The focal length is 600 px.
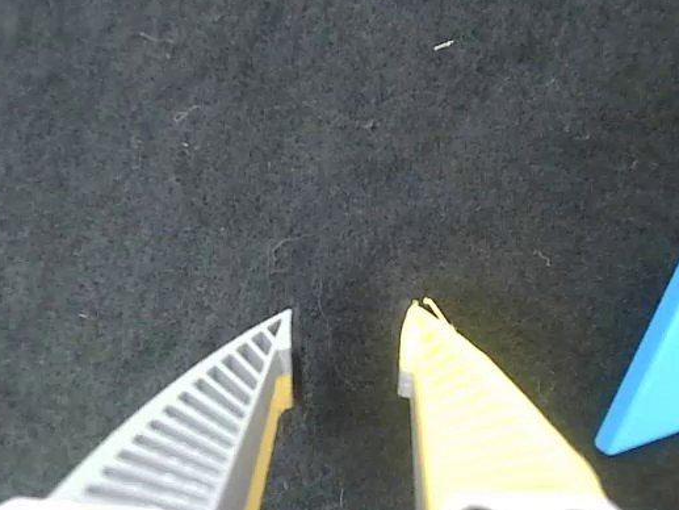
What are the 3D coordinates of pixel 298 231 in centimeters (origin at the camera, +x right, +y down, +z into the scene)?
(-0.9, -0.5, 13.9)

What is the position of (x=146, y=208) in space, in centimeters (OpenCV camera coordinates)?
(-4.5, -1.1, 13.9)

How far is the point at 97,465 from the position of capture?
0.08 m

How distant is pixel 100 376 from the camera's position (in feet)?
0.46

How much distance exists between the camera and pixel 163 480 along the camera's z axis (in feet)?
0.27

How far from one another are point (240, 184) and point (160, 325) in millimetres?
38

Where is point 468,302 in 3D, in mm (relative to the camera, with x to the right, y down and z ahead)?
(30, 11, 139)

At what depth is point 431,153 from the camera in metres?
0.14

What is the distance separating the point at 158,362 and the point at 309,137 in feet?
0.21

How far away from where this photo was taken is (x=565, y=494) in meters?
0.08

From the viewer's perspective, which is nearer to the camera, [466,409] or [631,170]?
[466,409]

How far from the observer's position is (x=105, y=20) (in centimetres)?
13.7

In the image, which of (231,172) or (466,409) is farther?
(231,172)

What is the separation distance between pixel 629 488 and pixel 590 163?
0.07 m

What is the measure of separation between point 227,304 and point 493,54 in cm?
8.4

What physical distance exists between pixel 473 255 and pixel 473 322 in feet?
0.05

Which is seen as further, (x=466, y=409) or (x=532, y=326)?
(x=532, y=326)

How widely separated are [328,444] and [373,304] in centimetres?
3.4

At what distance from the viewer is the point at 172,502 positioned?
7.9 centimetres

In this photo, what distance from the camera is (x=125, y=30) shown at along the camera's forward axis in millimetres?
137

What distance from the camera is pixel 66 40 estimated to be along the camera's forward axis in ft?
0.45
